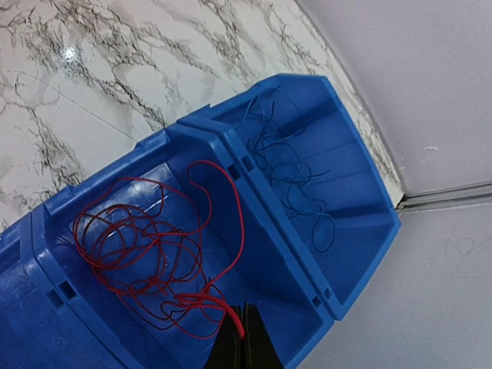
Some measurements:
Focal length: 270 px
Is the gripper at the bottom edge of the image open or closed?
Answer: The gripper appears to be closed.
Depth to the bin at pixel [273, 254], please. Round it. Reply in plain English.
Answer: The range from the camera to the bin at pixel [273, 254] is 21cm.
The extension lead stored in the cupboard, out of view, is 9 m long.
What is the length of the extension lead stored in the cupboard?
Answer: The extension lead is 9 m long.
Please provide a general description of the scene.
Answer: Several blue plastic bins stand in a row on a white surface with a grey marble pattern. The middle bin holds a tangle of red cord that extends to the black gripper at the bottom of the image, and a plain pale surface is visible on the right.
Which way is the bin at pixel [273, 254] from the gripper, left or right? Reply in plain English.
Answer: To line up with the bin at pixel [273, 254], the gripper must shift right.
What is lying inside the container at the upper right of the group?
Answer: It is a loose tangle of thin, dark blue cord or wire.
